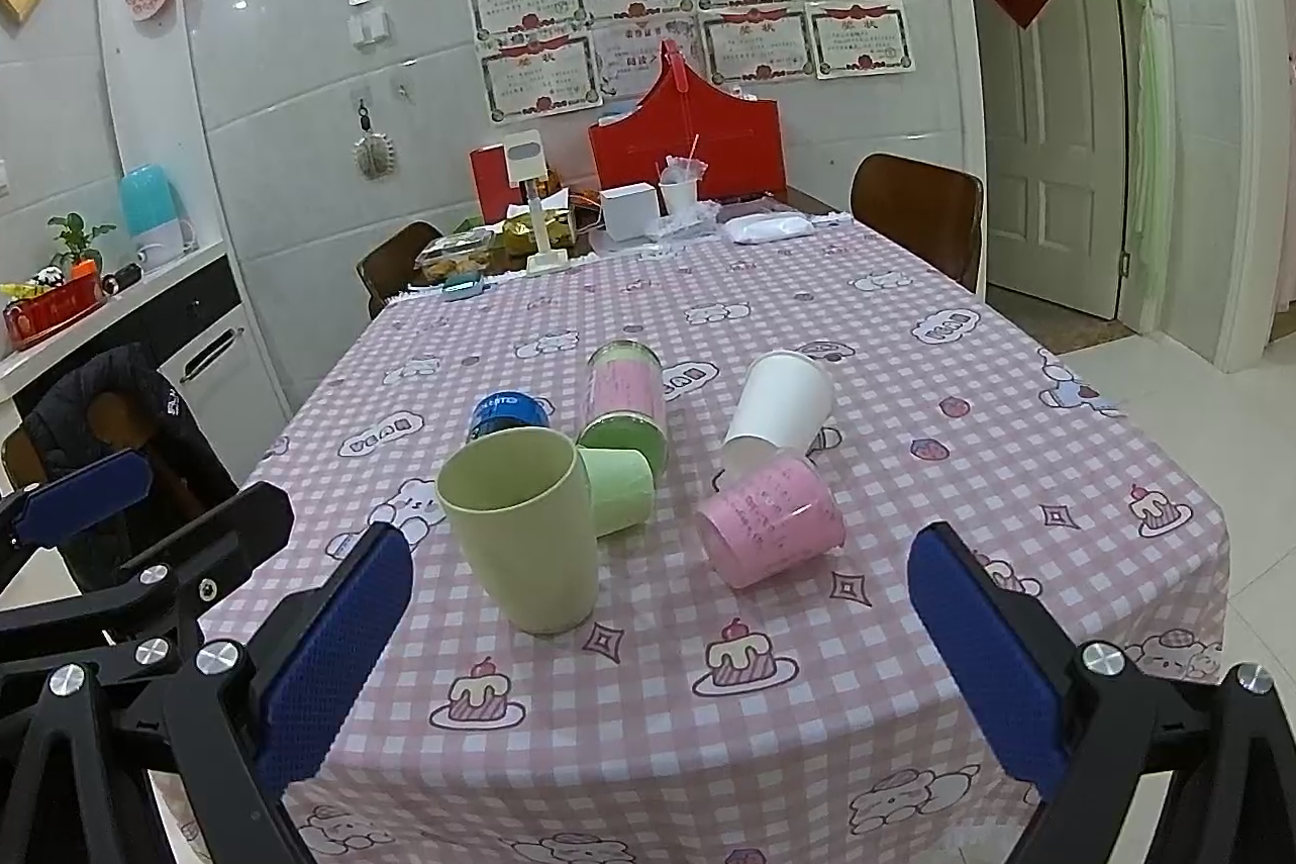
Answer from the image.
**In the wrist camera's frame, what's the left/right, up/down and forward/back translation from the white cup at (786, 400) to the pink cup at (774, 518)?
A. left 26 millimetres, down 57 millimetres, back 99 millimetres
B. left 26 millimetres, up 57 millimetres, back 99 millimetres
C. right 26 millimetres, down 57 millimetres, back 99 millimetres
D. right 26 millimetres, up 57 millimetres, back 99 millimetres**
A

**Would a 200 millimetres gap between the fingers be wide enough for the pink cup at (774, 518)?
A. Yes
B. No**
A

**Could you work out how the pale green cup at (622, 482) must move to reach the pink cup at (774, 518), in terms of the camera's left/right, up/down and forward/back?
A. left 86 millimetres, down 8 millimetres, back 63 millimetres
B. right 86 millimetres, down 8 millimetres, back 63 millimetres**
B

